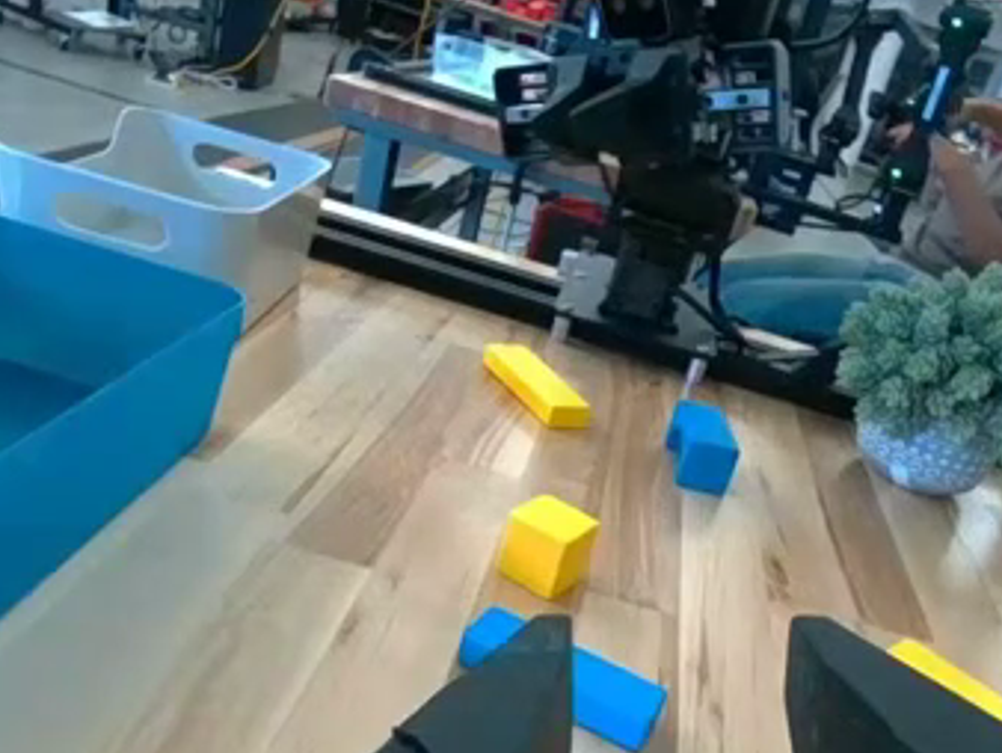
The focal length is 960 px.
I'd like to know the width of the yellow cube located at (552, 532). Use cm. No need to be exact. About 4 centimetres.
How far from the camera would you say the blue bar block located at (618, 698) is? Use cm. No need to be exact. Approximately 35 centimetres.
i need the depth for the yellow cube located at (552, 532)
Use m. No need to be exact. Maybe 0.41 metres.
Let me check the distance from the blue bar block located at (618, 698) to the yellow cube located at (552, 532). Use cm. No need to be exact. Somewhere around 9 centimetres.
